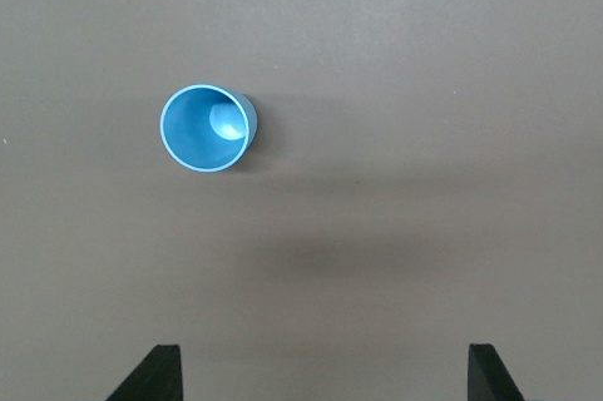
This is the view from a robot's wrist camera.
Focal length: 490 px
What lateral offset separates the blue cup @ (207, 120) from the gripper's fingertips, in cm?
15.0 cm left, approximately.

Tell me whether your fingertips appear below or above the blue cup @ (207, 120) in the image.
The fingertips appear below the blue cup @ (207, 120) in the image.

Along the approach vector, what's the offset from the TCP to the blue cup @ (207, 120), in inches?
Something like 14.3 in.

